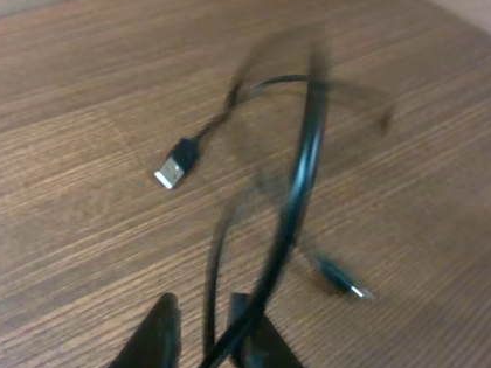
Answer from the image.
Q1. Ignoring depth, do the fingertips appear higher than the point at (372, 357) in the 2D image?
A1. Yes.

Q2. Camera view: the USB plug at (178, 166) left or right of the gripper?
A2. Left.

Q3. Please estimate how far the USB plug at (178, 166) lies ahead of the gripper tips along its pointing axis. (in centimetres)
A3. 12.7cm.

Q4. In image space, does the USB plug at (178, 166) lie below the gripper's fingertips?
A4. No.

